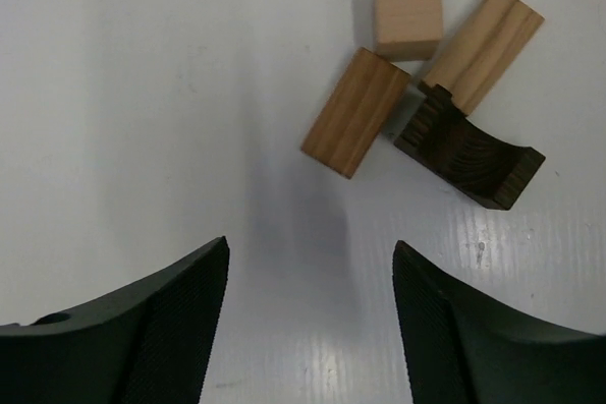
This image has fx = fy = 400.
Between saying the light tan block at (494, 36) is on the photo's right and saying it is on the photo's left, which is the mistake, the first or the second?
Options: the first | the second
the second

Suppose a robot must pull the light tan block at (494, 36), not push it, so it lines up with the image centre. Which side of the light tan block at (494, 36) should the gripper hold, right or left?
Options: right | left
left

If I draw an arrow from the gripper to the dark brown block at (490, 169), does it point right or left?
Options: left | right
right

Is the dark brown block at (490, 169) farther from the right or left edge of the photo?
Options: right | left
left

